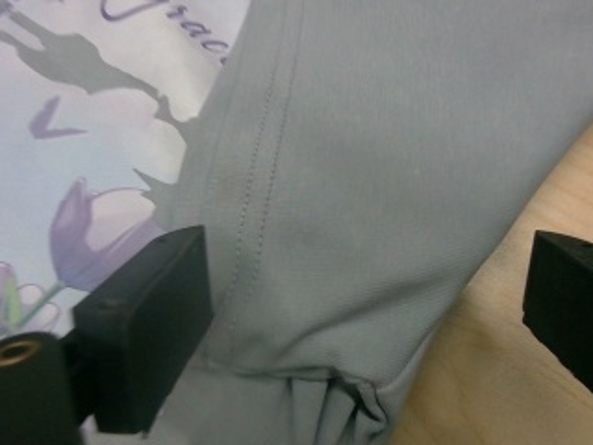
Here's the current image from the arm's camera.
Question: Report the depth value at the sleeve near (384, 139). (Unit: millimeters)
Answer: roughly 99 mm

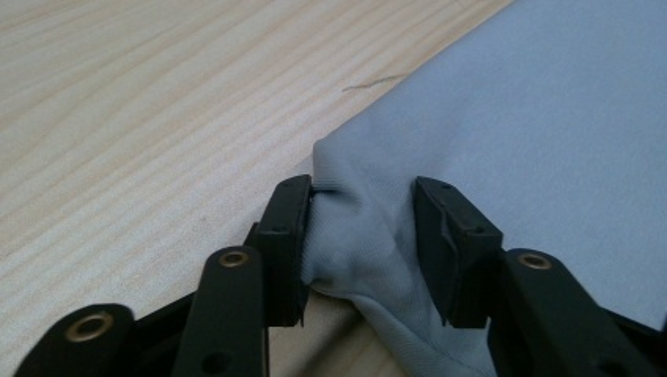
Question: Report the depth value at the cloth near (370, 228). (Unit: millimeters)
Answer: roughly 89 mm

